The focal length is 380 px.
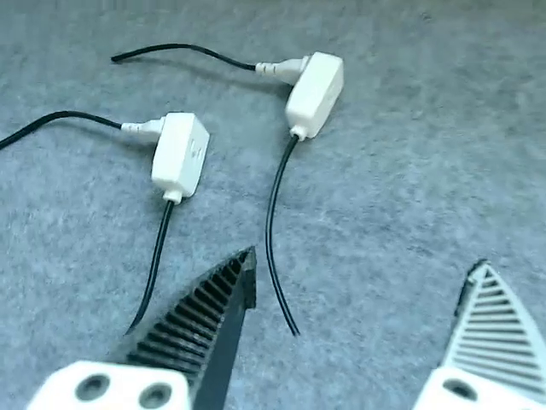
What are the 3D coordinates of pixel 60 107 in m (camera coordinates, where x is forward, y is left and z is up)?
(0.300, 0.164, 0.076)

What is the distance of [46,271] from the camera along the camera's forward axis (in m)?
0.247

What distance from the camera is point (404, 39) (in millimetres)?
278

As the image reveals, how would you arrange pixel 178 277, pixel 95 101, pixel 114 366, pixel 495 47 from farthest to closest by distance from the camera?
1. pixel 95 101
2. pixel 495 47
3. pixel 178 277
4. pixel 114 366

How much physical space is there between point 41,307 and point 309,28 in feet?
0.877

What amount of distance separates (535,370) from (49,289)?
254mm

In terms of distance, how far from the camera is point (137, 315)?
220mm

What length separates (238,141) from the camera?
26.5 centimetres

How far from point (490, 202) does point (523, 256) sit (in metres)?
0.034

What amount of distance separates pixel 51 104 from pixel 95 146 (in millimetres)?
61

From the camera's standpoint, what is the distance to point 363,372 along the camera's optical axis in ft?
0.653

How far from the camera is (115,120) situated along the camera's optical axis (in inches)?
11.32

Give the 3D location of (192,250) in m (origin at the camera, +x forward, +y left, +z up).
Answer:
(0.238, 0.050, -0.028)

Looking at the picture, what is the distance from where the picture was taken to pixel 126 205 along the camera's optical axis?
0.845 ft

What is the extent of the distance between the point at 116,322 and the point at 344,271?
0.448 feet

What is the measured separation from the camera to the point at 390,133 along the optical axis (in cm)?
25.0

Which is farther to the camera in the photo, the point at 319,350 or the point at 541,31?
the point at 541,31

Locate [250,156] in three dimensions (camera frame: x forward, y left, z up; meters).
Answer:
(0.258, 0.015, 0.032)

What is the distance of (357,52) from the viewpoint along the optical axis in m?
0.280

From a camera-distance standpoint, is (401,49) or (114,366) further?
(401,49)

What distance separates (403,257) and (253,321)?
9.2 cm

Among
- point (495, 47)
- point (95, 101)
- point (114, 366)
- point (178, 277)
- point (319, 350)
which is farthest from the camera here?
point (95, 101)

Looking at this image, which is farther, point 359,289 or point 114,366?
point 359,289
